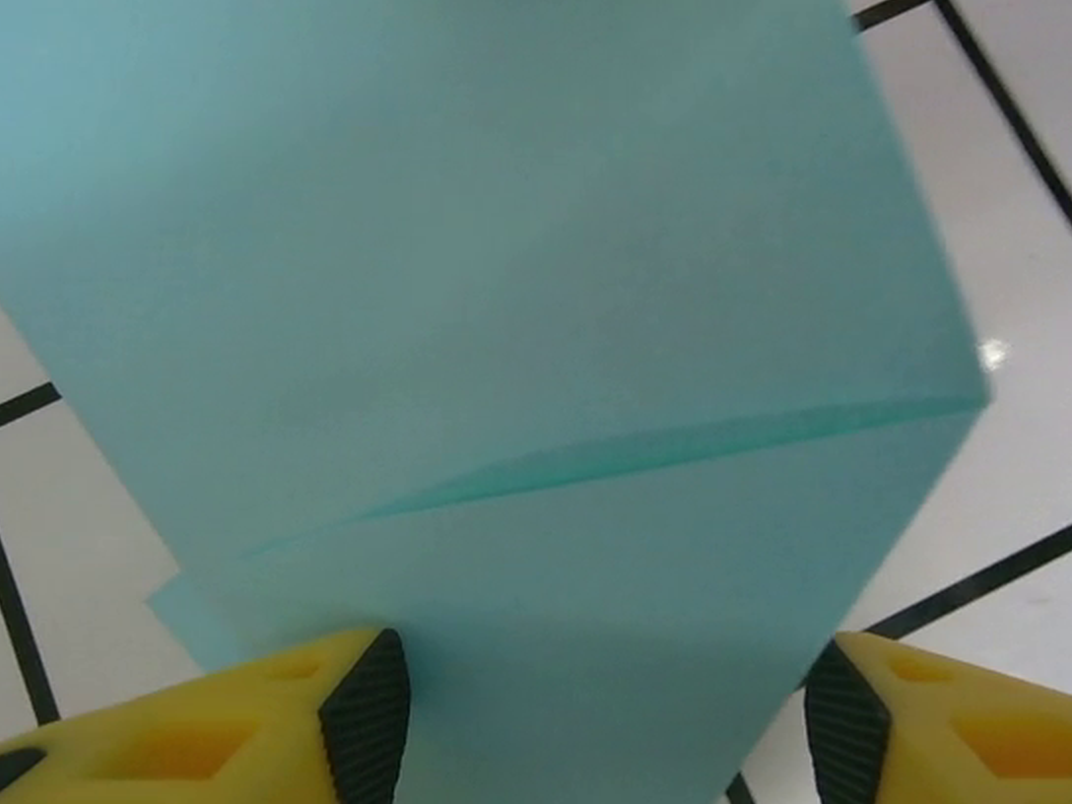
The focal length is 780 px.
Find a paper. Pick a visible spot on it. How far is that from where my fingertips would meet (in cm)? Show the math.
Where the fingertips would meet: pixel (607, 666), depth: about 9.4 cm
Paper: pixel (473, 265), depth: about 13.9 cm
Forward = object depth - fingertip depth = 13.9 - 9.4 = 4.5 cm
Right of the fingertips: about -2.3 cm
Down from the fingertips: about -5.5 cm
Total distance = sqrt(forward^2 + right^2 + down^2) = sqrt(4.5^2 + (-2.3)^2 + (-5.5)^2) = 7.5 cm
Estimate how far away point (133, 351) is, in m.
0.138
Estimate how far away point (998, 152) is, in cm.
14.3
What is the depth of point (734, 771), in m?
0.127
